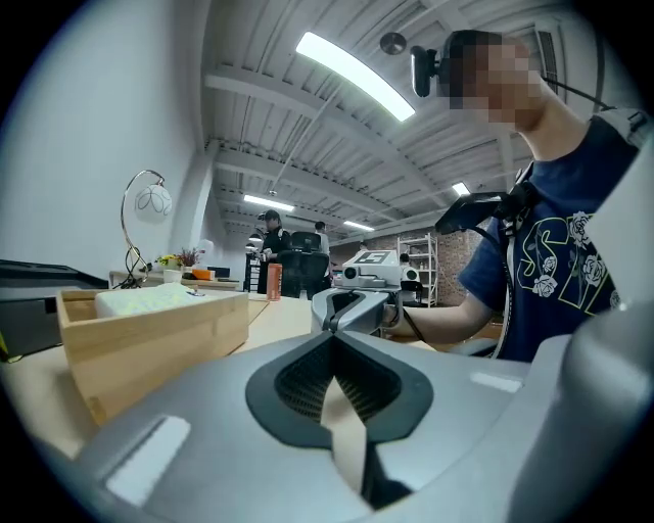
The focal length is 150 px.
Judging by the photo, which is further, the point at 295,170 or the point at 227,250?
the point at 227,250

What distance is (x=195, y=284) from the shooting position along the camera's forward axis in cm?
85.0

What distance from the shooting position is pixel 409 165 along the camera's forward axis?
2242mm

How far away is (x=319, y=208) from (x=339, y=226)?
0.87 metres

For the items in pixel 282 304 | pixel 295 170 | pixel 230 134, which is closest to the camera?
pixel 282 304

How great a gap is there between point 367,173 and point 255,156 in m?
2.13

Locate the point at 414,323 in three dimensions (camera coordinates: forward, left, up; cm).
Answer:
(26.4, -16.5, -12.1)

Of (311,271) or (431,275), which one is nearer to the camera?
(311,271)

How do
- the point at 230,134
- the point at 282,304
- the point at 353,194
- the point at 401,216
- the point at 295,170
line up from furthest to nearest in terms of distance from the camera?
the point at 401,216 > the point at 353,194 > the point at 295,170 > the point at 230,134 > the point at 282,304

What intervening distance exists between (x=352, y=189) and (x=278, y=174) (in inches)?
66.33

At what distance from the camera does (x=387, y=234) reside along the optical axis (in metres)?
4.54

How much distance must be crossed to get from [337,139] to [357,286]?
2.66 meters

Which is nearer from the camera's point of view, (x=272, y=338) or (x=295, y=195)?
(x=272, y=338)

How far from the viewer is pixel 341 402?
0.14 m

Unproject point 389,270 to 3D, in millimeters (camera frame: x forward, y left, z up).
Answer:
(213, -88, -13)

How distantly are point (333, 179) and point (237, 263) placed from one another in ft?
12.62

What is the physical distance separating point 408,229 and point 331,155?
2.98 meters

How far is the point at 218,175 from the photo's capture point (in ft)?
9.00

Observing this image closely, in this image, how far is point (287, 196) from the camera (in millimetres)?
3710

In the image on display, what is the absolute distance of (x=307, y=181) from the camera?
282.6cm

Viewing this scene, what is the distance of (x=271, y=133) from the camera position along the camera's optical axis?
6.132 ft

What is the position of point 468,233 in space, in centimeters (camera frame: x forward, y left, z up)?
(292.0, -333.7, 65.8)

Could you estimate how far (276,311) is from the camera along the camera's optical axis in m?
0.44
